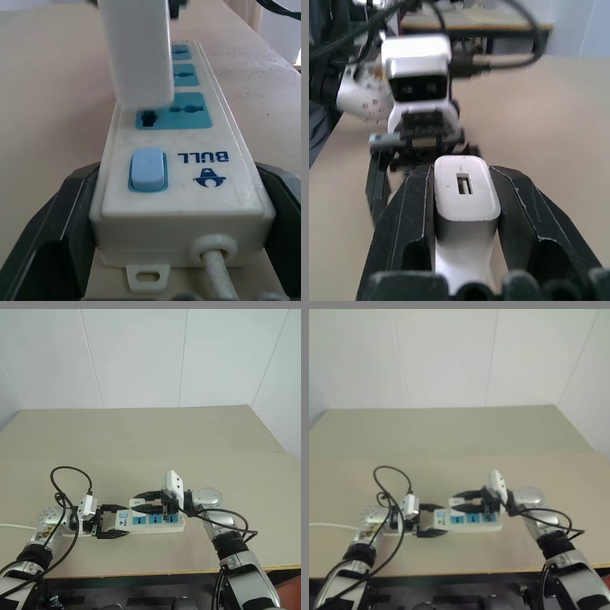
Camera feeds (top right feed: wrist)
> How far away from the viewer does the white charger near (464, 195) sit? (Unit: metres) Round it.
0.09 metres
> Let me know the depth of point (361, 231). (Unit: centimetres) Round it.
19 centimetres
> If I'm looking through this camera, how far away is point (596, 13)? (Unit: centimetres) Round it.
91 centimetres
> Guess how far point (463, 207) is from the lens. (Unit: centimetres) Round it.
8 centimetres
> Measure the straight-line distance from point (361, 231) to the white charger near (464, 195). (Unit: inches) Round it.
5 inches
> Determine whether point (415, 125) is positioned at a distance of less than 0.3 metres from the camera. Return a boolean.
true
